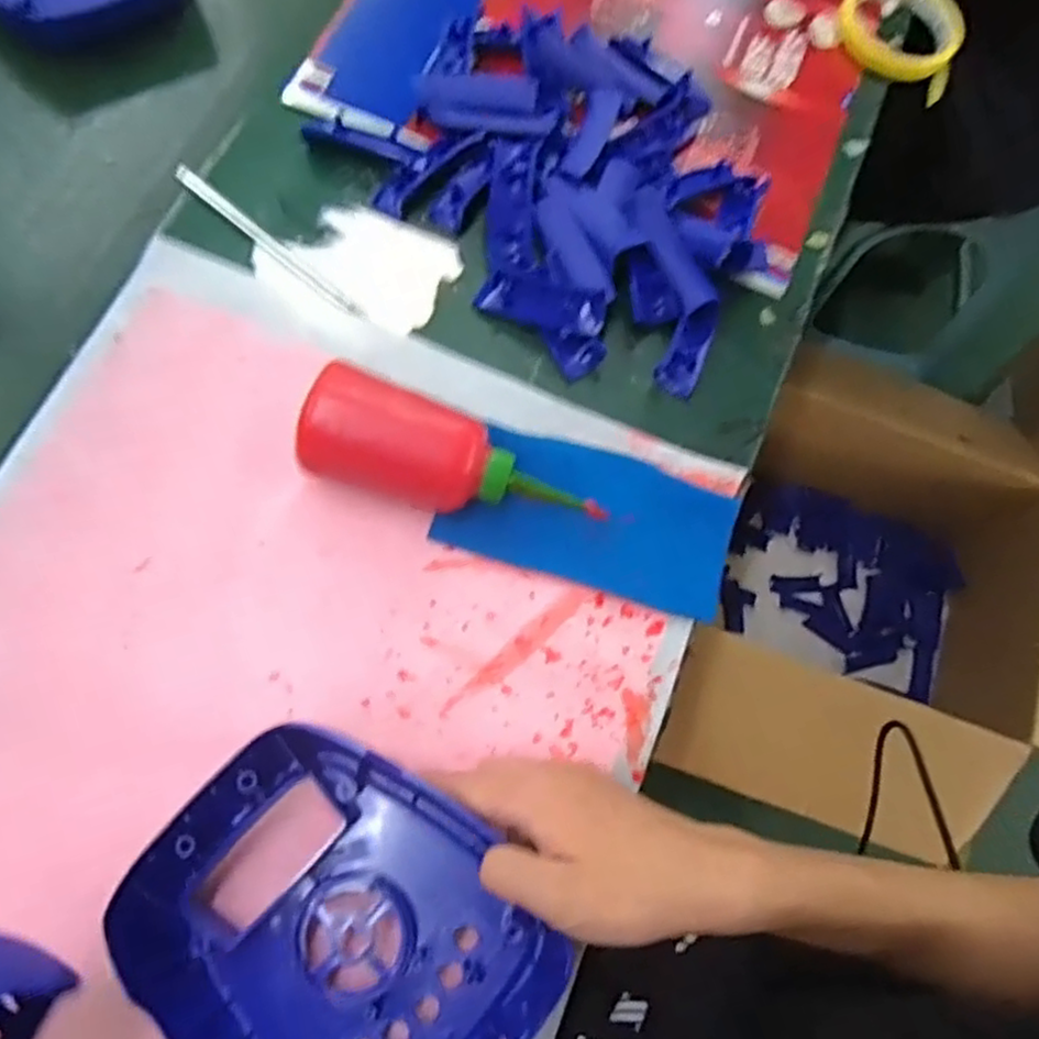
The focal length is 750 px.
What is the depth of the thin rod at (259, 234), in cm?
48.9
